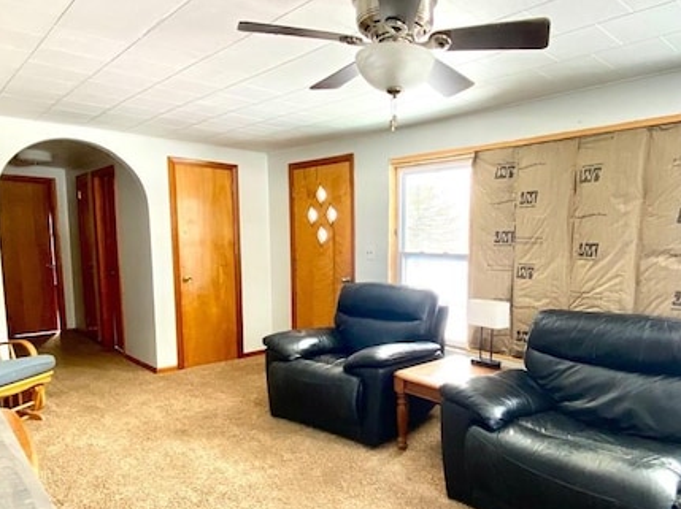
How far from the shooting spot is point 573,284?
2.94 meters

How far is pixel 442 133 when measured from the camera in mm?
3840

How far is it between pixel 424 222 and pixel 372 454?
203cm

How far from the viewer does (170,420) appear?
12.1ft

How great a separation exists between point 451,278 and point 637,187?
1651 millimetres

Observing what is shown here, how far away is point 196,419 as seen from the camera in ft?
12.1

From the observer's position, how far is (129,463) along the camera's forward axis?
3010 millimetres

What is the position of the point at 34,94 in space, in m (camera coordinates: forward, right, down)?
(3.46, -2.00, -1.06)

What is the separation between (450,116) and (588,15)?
5.87ft

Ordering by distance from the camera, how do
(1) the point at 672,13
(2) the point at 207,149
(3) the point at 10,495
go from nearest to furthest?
(3) the point at 10,495 → (1) the point at 672,13 → (2) the point at 207,149

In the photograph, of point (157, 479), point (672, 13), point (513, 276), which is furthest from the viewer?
point (513, 276)

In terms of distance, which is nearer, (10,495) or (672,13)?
(10,495)

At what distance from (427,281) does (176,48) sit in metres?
2.59

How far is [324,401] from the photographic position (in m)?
3.19

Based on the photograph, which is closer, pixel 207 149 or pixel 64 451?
pixel 64 451

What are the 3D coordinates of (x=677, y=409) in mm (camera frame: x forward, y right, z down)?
(2045, 1631, 755)

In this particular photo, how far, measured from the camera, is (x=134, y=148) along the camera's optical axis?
15.6ft

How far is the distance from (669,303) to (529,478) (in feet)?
4.65

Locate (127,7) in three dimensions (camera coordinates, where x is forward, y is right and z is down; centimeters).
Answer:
(213, -86, -103)

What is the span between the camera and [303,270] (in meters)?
5.26

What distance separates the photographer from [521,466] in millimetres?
1995

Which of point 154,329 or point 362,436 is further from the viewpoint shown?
point 154,329

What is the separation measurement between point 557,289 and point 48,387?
4.51m
